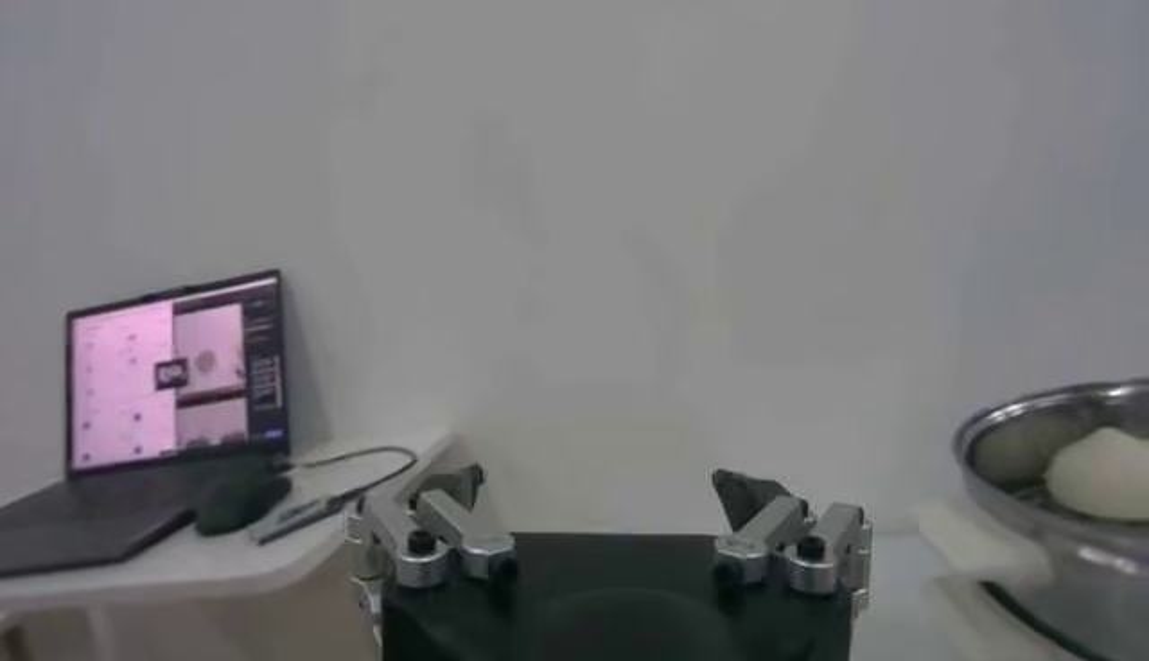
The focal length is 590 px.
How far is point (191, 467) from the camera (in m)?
0.78
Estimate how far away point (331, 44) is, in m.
0.79
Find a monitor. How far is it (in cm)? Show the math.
Pixel: (176, 388)
Endpoints: (166, 293), (182, 452)
Size in pixels = √((182 − 166)² + (452 − 293)²) = 160 px
Physical size ≈ 23.2 cm
Distance = focal length × physical size / size in pixels = 590 × 23.2 / 160 = 85.5 cm
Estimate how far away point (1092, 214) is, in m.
0.63
